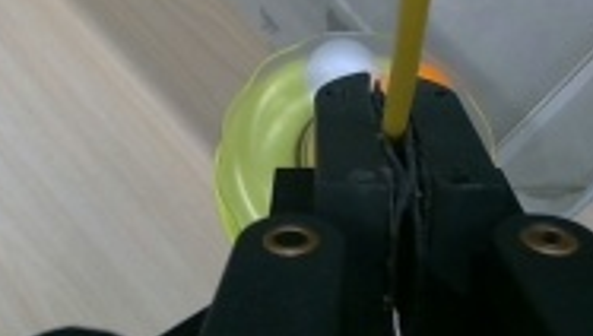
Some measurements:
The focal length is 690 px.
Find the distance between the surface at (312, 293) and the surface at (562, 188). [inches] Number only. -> 10.3
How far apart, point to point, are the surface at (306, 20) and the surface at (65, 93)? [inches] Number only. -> 8.7
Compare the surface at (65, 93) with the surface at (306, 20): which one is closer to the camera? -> surface at (306, 20)
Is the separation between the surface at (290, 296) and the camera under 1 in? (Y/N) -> N
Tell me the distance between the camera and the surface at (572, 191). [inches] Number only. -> 11.2
